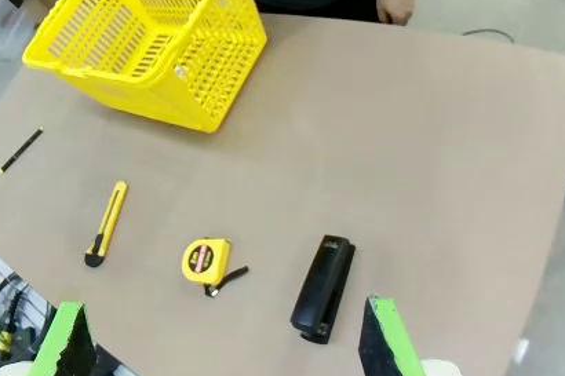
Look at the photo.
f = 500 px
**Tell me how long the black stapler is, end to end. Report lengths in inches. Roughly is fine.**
5 inches

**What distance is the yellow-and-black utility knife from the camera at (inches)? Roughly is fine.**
30 inches

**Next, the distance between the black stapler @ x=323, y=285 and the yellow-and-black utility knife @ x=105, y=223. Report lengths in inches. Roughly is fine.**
15 inches

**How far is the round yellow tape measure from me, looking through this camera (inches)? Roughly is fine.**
25 inches

